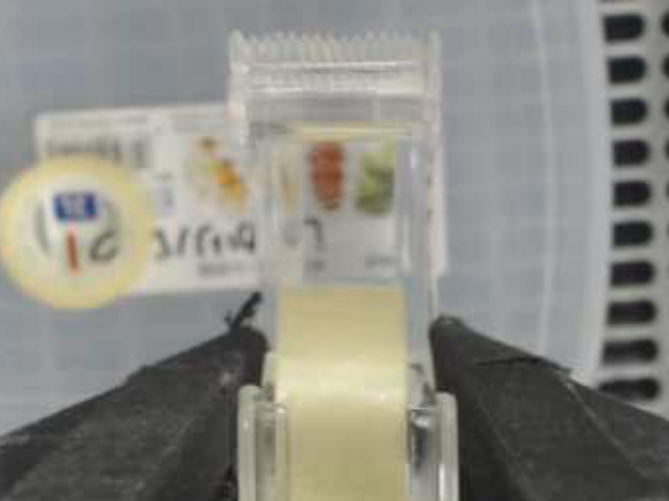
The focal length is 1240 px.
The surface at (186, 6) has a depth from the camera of 35 cm.
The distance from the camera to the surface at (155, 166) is 35 cm.
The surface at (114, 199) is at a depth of 35 cm.
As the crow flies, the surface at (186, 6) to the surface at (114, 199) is 6 cm.
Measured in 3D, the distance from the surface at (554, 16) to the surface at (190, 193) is 11 cm.
